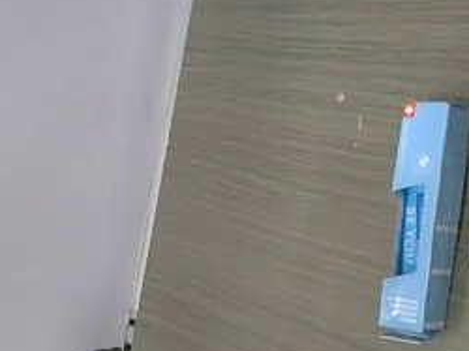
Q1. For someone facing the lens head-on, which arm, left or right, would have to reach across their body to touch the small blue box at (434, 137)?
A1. right

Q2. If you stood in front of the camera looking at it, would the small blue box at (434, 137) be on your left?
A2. yes

